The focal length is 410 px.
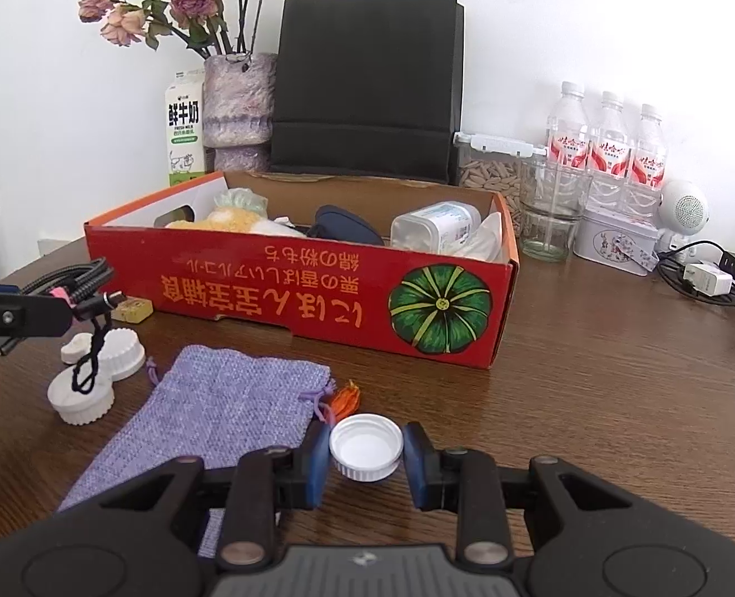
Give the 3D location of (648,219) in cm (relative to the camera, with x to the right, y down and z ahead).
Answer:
(40.2, -12.2, 48.7)

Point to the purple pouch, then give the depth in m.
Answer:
(221,411), 0.187 m

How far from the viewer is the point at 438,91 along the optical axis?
1.505 ft

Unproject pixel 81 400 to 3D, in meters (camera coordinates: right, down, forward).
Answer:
(-0.153, 0.051, 0.177)

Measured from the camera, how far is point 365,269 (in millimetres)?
235

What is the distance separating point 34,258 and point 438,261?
143.1 cm

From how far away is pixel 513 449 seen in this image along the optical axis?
0.19m

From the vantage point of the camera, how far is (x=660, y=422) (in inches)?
7.93

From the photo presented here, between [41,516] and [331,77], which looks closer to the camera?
[41,516]

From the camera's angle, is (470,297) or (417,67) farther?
(417,67)

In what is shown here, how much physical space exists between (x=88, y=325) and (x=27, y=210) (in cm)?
117.3

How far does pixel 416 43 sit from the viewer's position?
44.5 cm

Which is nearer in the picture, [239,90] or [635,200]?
[635,200]

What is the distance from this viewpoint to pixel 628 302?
0.36 m

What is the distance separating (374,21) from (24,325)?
51.6 centimetres

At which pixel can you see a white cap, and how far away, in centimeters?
(366,447), 13.4 centimeters

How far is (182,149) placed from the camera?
620mm

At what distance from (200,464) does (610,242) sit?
0.51 meters

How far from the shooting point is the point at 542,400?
0.732ft
